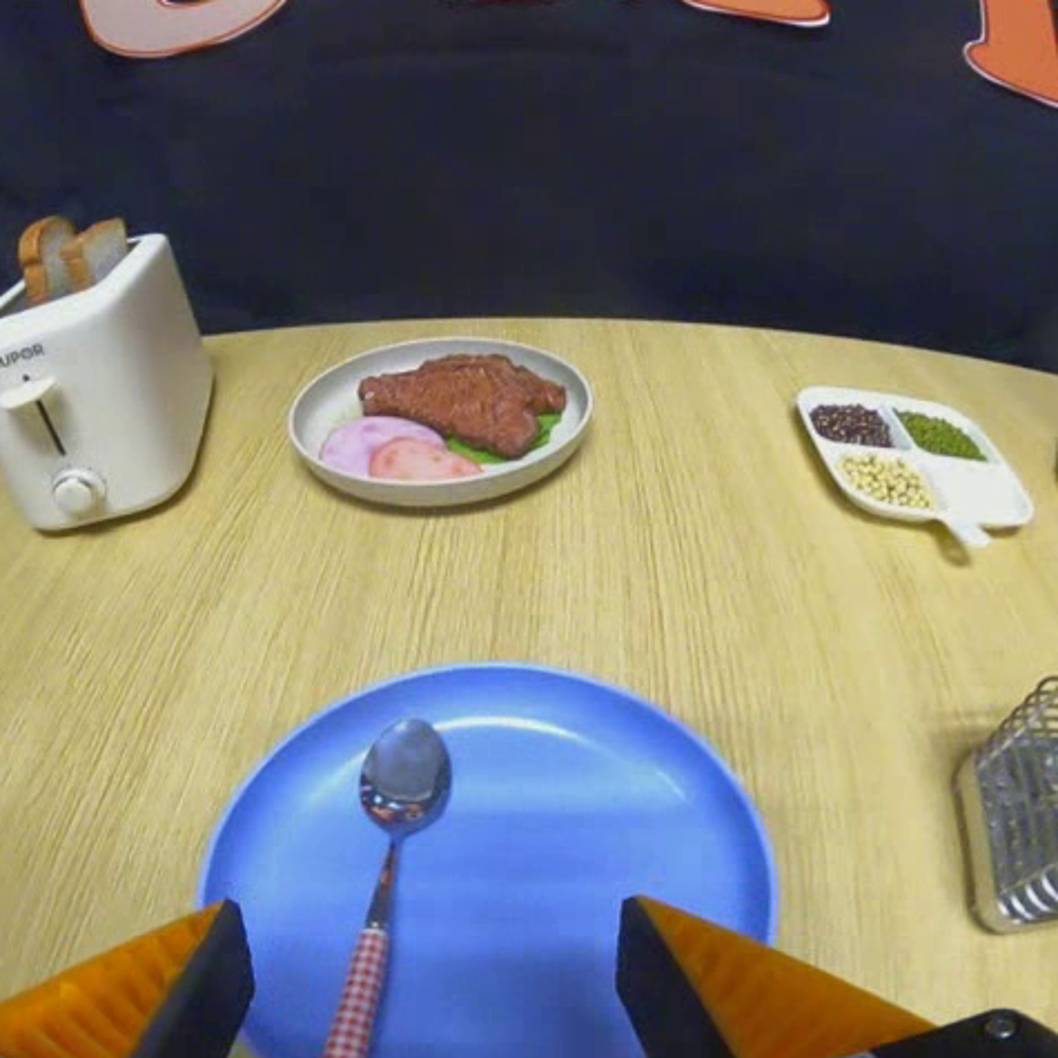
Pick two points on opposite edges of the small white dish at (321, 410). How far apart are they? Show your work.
True size ≈ 20.3 cm
Edge pixels: (288, 422), (589, 422)
Size in the image = 589 - 288 = 301 px
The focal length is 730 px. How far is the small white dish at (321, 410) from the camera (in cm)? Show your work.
Depth = focal length · true size / size in the image = 730 · 20.3 / 301 = 49.2 cm
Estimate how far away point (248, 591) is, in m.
0.384
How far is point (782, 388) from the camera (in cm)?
49.1
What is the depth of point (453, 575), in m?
0.379
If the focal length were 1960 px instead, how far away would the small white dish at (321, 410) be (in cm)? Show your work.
Depth = focal length · true size / size in the image = 1960 · 20.3 / 301 = 132.2 cm
